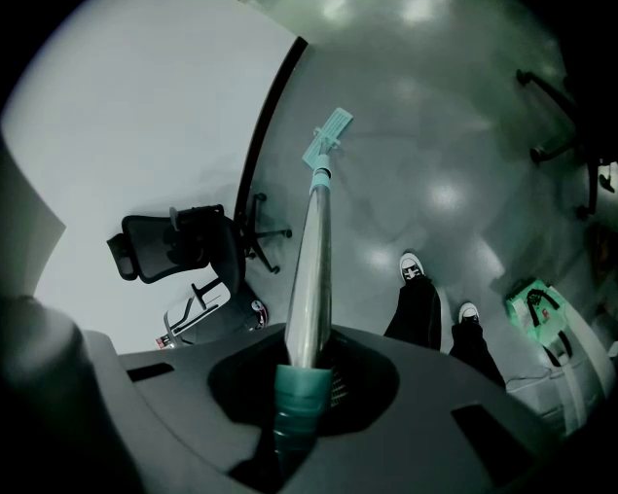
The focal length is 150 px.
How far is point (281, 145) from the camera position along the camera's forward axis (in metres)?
0.914

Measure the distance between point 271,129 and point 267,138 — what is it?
0.073 meters

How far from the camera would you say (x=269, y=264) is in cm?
121.7

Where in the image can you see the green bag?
(536, 308)

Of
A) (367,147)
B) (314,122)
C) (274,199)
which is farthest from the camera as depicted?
(274,199)

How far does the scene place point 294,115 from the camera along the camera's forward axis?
78.9 centimetres

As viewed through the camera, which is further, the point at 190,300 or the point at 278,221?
the point at 190,300

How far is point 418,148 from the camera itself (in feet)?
1.614

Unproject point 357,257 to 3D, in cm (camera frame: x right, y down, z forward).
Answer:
(27.6, 5.8, 81.1)

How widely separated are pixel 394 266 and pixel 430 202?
1.169ft

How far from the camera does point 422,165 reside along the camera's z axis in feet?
1.660

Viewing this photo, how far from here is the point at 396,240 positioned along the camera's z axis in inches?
26.06

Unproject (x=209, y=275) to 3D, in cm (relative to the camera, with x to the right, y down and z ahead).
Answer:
(-121.5, 34.8, 158.8)

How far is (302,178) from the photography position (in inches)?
35.16

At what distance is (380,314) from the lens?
0.807 meters

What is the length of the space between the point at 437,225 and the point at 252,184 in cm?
133.8

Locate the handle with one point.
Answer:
(311, 261)

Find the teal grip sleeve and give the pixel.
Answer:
(295, 408)

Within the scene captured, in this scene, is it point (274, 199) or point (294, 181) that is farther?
point (274, 199)

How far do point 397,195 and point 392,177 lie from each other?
9.0cm
